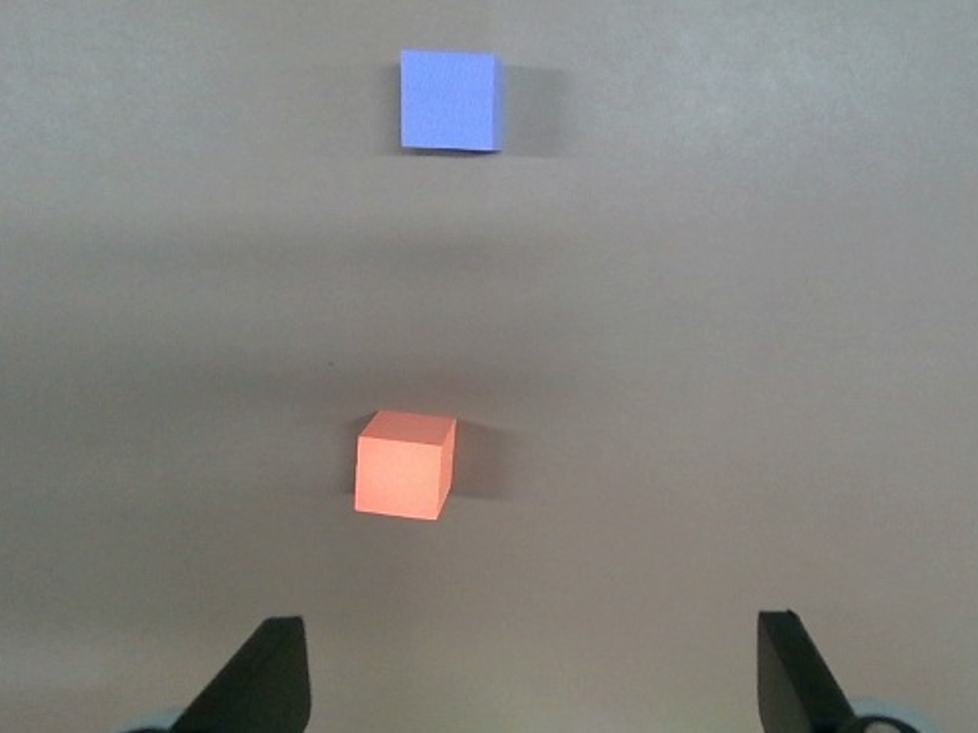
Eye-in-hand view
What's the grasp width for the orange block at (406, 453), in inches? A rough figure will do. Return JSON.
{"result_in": 3}
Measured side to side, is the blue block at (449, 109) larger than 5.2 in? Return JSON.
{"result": false}
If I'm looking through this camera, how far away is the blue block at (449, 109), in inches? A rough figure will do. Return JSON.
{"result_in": 19}
